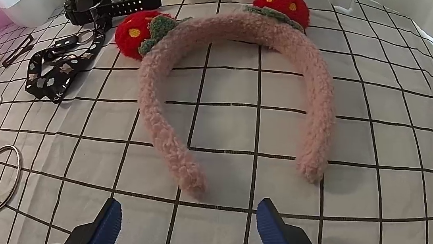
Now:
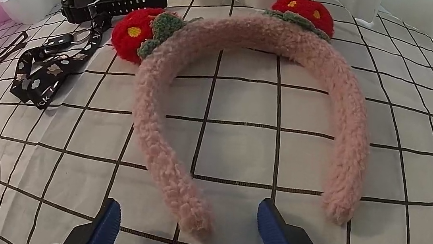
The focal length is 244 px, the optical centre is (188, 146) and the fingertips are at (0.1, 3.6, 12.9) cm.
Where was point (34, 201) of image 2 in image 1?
[57, 180]
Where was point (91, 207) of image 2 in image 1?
[106, 180]
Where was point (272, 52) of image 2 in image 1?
[254, 42]
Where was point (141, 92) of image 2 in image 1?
[144, 83]
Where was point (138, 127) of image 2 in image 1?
[143, 111]
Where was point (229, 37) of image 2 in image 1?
[215, 32]
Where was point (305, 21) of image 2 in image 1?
[280, 14]
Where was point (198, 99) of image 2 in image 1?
[191, 86]
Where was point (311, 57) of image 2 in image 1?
[287, 45]
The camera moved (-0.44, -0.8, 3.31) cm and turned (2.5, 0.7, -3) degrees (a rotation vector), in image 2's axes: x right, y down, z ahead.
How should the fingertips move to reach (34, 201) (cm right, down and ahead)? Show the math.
Match in image 1: (57, 180)
Lens distortion: too large to triangulate
Depth ~ 14.1 cm
Right of the camera ~ -10.6 cm
Down from the camera ~ 3.8 cm
From the fingertips = (right, down, depth) - fingertips = (-10.6, 3.8, 14.1) - (0.1, 3.6, 12.9) = (-10.7, 0.2, 1.2) cm
Would closing now pinch that exact spot? no
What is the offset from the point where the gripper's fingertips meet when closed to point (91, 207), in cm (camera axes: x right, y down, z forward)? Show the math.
Match in image 1: (106, 180)
Lens distortion: too large to triangulate
Depth ~ 13.5 cm
Right of the camera ~ -5.9 cm
Down from the camera ~ 3.6 cm
From the fingertips = (right, down, depth) - fingertips = (-5.9, 3.6, 13.5) - (0.1, 3.6, 12.9) = (-6.0, 0.0, 0.6) cm
Would closing now pinch that exact spot? no
